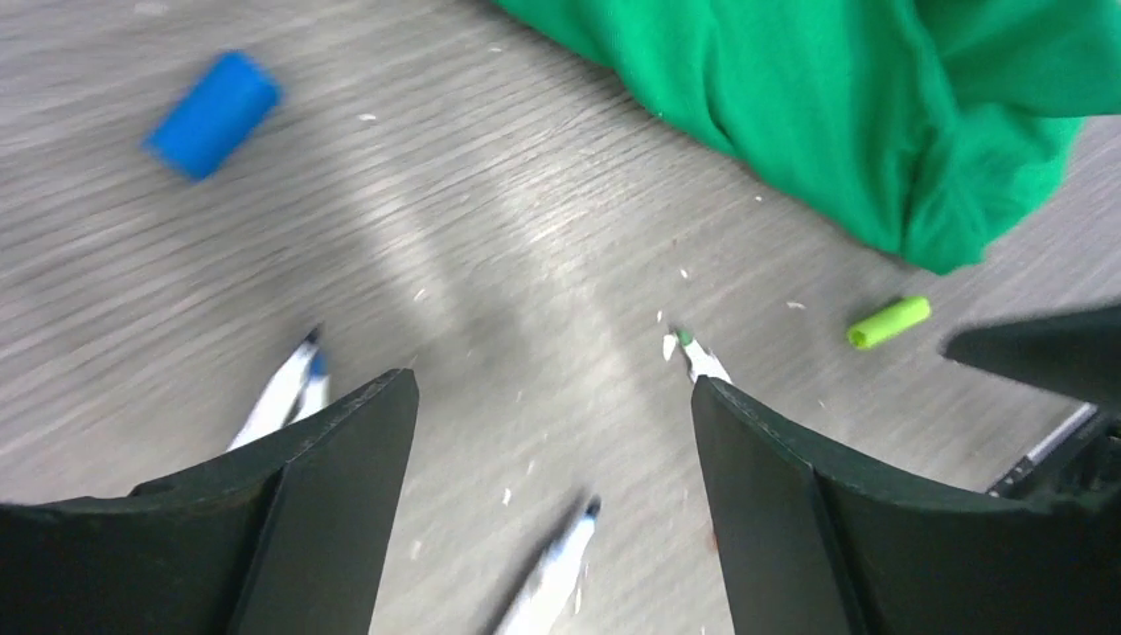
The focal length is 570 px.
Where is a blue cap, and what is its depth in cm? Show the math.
Position in the image: (224, 109)
Edge pixels: (171, 166), (260, 68)
Size in pixels = √((260 − 171)² + (166 − 68)²) = 132 px
Actual size ≈ 3.2 cm
Depth = focal length × actual size / size in pixels = 570 × 3.2 / 132 = 13.8 cm
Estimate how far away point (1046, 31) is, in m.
0.20
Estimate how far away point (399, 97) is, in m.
0.17
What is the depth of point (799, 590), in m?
0.09
